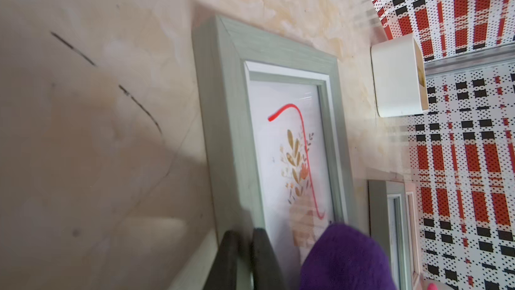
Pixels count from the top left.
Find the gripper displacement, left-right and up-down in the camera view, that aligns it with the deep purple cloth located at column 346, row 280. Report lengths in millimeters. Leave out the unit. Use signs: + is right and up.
+52, -23
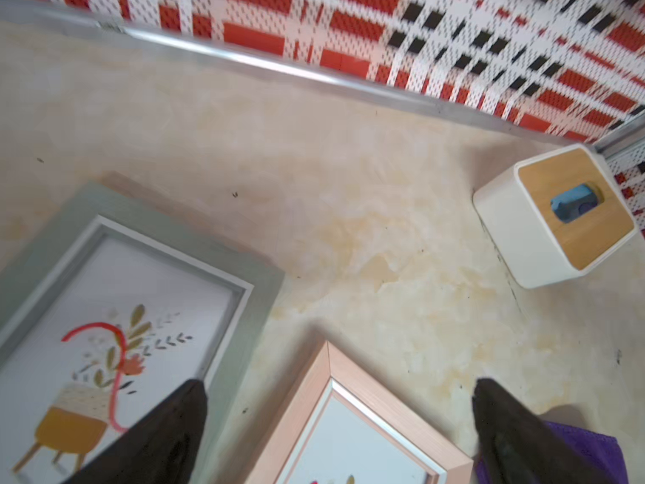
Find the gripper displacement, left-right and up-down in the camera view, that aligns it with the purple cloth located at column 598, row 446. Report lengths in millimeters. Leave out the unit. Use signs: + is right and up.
+232, -182
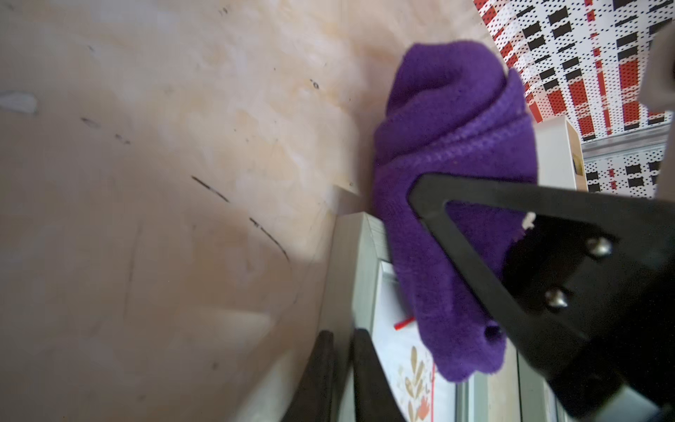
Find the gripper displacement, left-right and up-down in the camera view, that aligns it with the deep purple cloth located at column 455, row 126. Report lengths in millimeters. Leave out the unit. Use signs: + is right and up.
+53, +71
